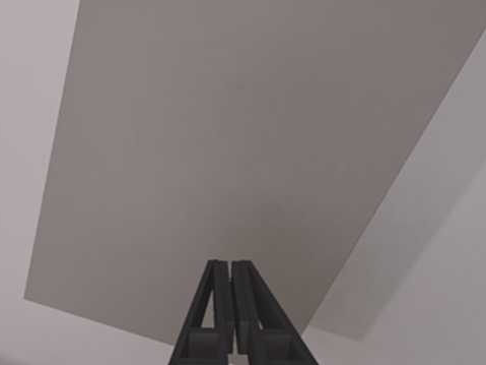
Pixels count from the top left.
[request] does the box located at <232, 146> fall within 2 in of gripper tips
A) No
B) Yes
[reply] A)
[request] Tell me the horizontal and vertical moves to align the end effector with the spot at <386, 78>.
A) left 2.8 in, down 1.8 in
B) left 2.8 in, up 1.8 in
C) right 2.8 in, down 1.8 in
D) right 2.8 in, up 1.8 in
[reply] D)
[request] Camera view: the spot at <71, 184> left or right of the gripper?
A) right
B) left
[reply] B)
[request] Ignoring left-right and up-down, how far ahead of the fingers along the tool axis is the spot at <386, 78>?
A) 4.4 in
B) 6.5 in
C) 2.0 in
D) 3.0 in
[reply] D)
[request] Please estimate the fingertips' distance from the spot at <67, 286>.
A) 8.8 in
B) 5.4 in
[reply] B)
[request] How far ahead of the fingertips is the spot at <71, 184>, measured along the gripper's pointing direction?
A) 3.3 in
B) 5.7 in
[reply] A)
